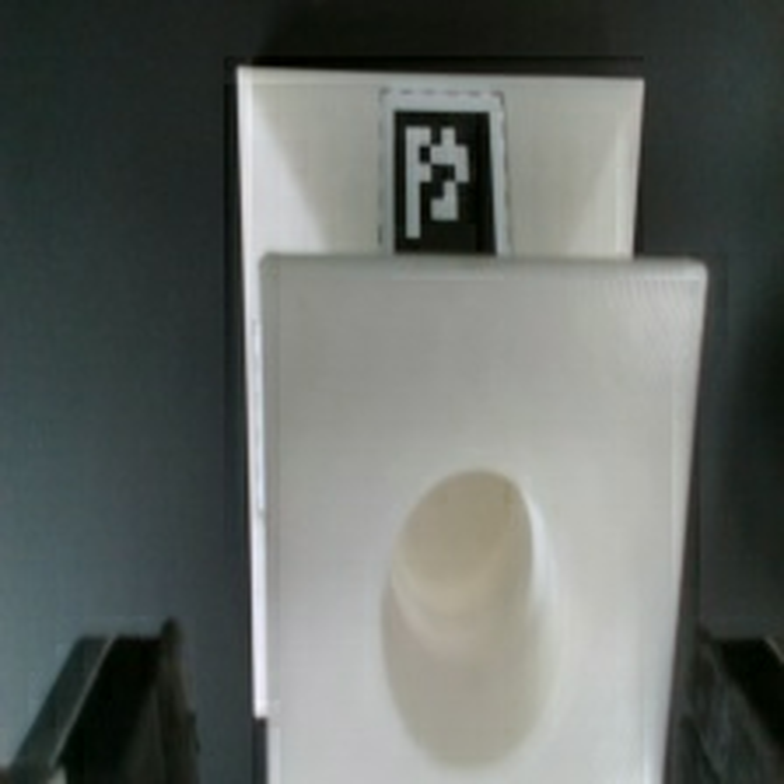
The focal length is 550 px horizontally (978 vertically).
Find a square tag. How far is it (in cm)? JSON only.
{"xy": [446, 152], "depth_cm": 12.0}
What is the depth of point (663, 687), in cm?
7.9
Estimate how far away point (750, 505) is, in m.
0.14
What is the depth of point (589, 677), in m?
0.08
